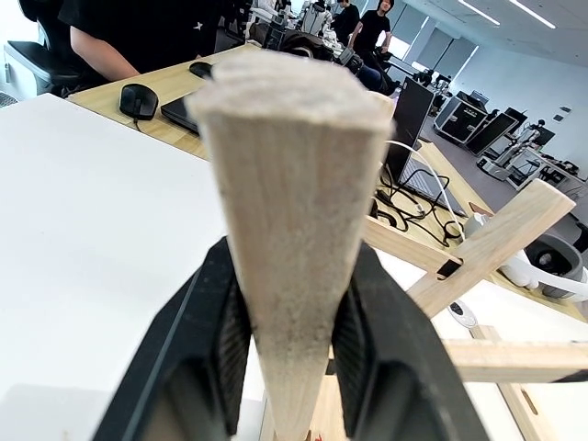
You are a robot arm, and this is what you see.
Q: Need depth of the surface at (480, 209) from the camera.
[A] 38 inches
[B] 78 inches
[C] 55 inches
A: A
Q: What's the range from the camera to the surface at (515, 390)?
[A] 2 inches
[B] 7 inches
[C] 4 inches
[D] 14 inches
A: D
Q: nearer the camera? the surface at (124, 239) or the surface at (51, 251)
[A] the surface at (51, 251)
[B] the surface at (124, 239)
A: A
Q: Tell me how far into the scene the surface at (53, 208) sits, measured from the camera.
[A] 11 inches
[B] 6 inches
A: A
